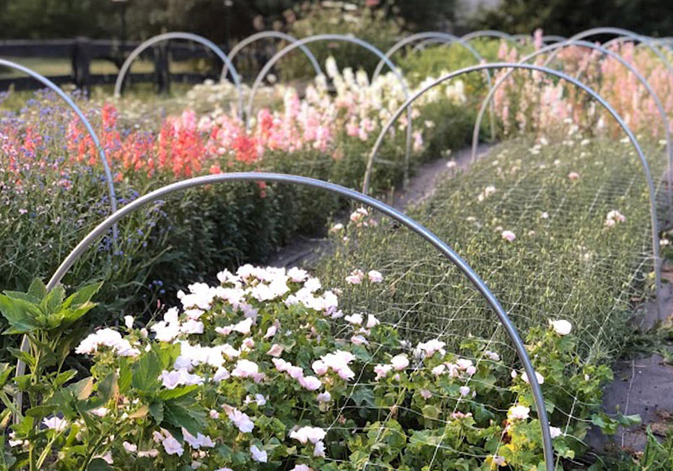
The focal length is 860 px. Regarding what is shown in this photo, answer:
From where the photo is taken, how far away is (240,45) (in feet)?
31.5

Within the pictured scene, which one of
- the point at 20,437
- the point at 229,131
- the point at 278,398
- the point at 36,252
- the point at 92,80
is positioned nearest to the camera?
the point at 20,437

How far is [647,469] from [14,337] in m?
2.41

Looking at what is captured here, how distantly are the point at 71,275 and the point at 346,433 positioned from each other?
58.5 inches

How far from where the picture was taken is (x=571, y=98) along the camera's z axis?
834 centimetres

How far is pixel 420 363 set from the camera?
3.10m

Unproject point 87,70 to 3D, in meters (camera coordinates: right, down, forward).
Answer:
(-3.20, -2.12, 11.04)

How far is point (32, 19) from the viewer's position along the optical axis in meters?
19.4

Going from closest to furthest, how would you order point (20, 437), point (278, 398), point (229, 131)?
point (20, 437) < point (278, 398) < point (229, 131)

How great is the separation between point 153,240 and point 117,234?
44 cm

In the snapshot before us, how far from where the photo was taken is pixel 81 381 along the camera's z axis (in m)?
2.21

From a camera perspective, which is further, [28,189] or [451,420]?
[28,189]

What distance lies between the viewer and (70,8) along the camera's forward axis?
19812 mm

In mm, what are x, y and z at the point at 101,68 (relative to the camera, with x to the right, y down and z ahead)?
(-5545, -3942, 20234)

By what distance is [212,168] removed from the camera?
193 inches

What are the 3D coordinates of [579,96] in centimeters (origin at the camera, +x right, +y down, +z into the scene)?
(237, -135, 835)

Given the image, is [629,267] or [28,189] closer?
[28,189]

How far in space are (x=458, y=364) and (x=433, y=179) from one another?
4.45 m

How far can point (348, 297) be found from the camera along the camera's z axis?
3586mm

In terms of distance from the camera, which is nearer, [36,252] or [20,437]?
[20,437]

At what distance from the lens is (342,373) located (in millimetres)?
2668

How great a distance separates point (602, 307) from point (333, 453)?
5.19 ft

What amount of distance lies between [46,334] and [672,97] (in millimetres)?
8017
